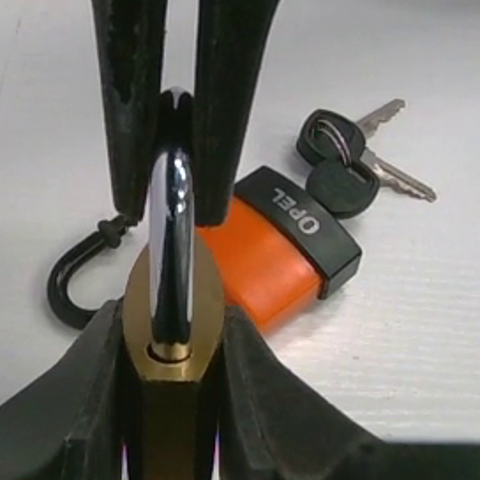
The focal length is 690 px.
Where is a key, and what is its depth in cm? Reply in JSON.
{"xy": [339, 186], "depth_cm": 22.9}
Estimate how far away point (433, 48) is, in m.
0.297
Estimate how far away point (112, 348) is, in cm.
11.2
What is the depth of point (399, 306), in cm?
22.2
